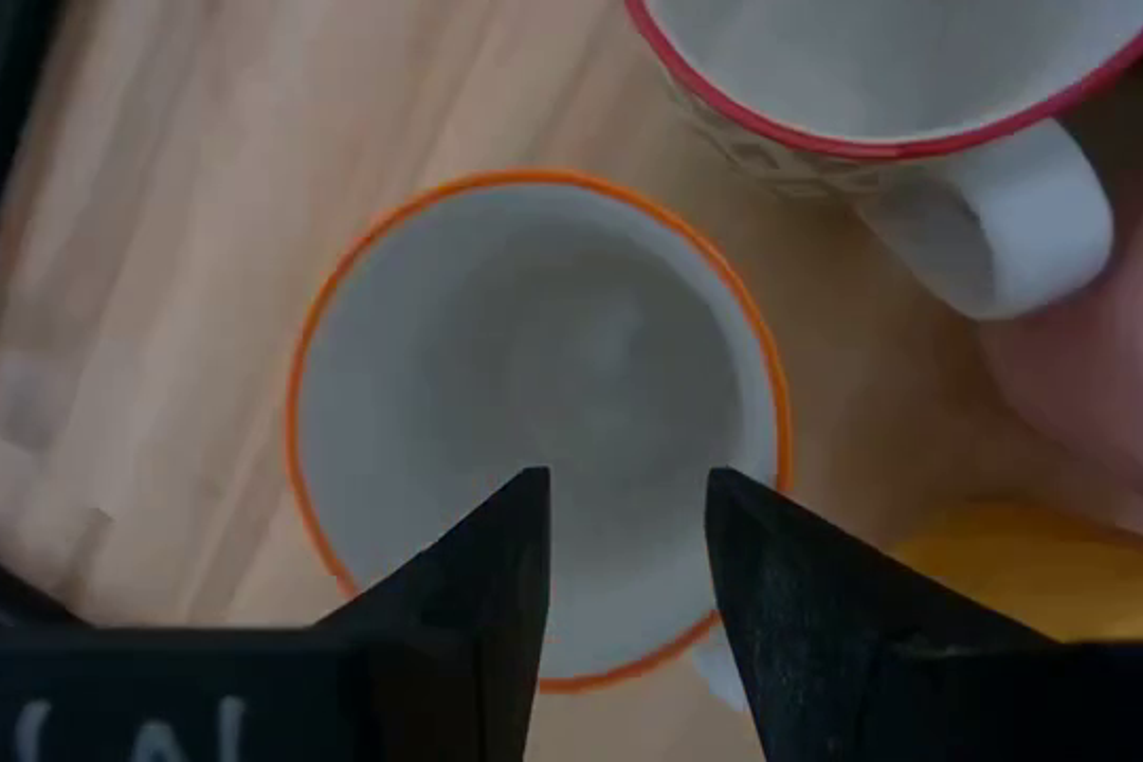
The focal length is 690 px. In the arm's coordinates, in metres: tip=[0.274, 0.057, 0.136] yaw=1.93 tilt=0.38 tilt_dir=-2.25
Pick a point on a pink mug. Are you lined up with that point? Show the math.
Pink mug: at (1120, 367)
Where the gripper would land: (687, 432)
Error right in the image ≈ 0.076 m
Error up in the image ≈ 0.022 m
Image right, in the arm's axes = (cos(yaw), sin(yaw)) = (cos(1.93), sin(1.93)) = (-0.352, 0.936)
Image up, in the arm's axes = (-sin(yaw), cos(yaw)) = (-0.936, -0.352)
Move = error right · image right + error up · image up = 0.076 · (-0.352, 0.936) + 0.022 · (-0.936, -0.352) = (-0.047, 0.063) m
Target = tip + move = (0.274, 0.057) + (-0.047, 0.063) = (0.227, 0.120) m
Length of the move = √((-0.047)² + 0.063²) = 0.079 m
Lined up (within 0.02 m)? 0.079 ≥ 0.02, so no
